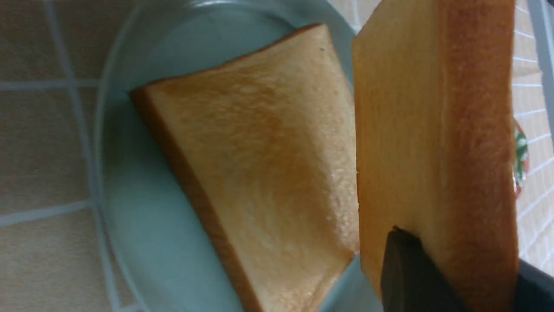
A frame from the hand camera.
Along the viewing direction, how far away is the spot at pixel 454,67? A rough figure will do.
The distance between the lens and the spot at pixel 454,67 is 8cm.

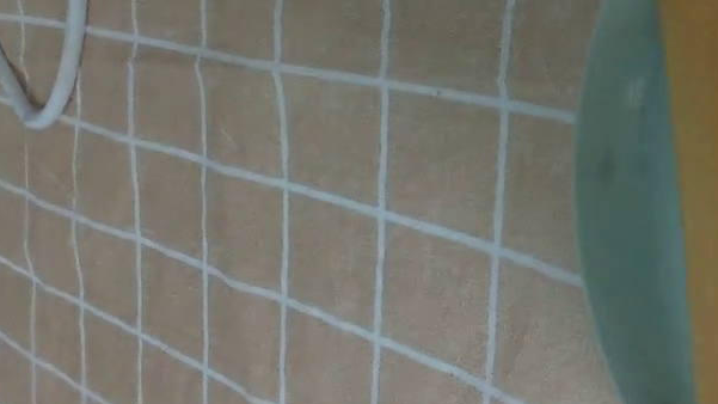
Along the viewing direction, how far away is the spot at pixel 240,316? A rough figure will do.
The distance between the lens and the spot at pixel 240,316 is 41cm.

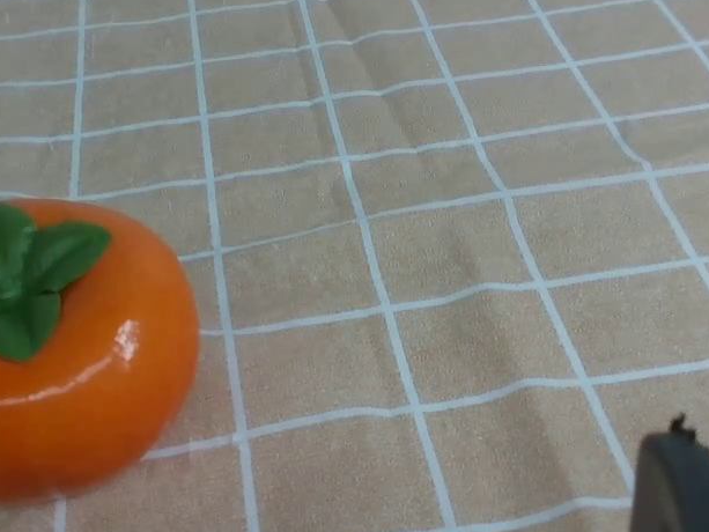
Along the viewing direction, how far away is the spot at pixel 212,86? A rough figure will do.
The distance between the lens and the spot at pixel 212,86 is 42cm.

